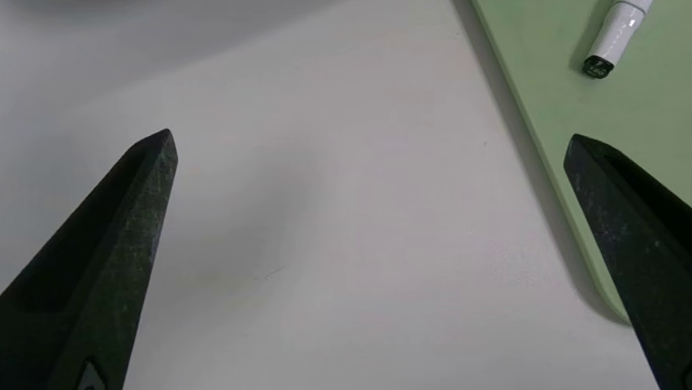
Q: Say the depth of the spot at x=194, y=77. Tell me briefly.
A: The depth is 28.7 cm.
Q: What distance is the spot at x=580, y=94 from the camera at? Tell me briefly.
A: It's roughly 27.4 cm from the lens.
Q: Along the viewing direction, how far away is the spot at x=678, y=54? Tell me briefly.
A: The camera is 27.4 cm from the spot at x=678, y=54.
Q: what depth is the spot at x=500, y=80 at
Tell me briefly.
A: Estimated at 27.9 cm.
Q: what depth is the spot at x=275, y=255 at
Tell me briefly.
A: The spot at x=275, y=255 sits about 27.4 cm away.
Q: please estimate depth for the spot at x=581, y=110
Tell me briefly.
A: It's about 27.3 cm away.
